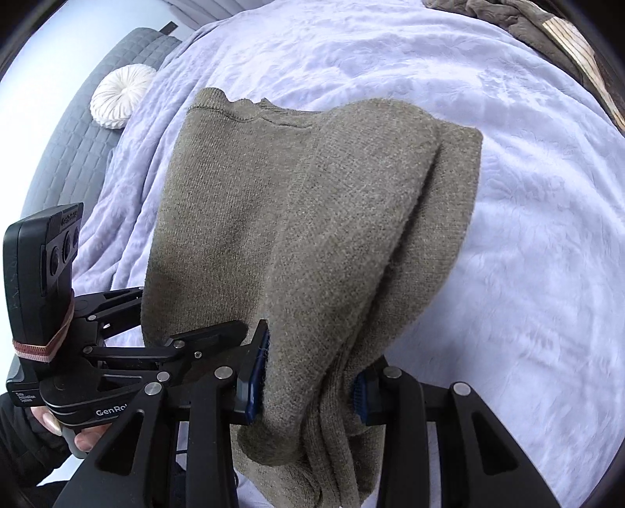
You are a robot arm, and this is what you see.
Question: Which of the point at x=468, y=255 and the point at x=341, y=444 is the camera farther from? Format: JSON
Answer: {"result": "point at x=468, y=255"}

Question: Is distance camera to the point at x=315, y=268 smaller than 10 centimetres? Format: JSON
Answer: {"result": true}

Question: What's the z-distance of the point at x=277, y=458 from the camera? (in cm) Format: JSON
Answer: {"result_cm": 8.4}

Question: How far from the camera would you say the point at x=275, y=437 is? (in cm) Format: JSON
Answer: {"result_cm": 7.9}

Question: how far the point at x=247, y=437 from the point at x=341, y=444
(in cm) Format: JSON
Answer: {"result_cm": 4.1}

